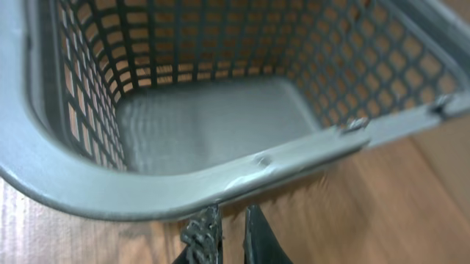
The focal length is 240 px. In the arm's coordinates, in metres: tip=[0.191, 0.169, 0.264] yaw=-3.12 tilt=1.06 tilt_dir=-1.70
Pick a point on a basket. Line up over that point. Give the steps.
Basket: pixel (211, 95)
Spot straight below the gripper: below the image
Offset right in the image ≈ 0.018 m
Offset up in the image ≈ 0.280 m
Image right, in the arm's axes = (cos(yaw), sin(yaw)) = (cos(-3.12), sin(-3.12)) = (-1.000, -0.022)
Image up, in the arm's axes = (-sin(yaw), cos(yaw)) = (0.022, -1.000)
Move = offset right * image right + offset up * image up = 0.018 * (-1.000, -0.022) + 0.280 * (0.022, -1.000) = (-0.012, -0.280) m
Target = tip + move = (0.191, 0.169) + (-0.012, -0.280) = (0.179, -0.111) m
Length of the move = sqrt((-0.012)^2 + (-0.280)^2) = 0.280 m
Lined up before the move (within 0.02 m)? 0.280 >= 0.02, so no
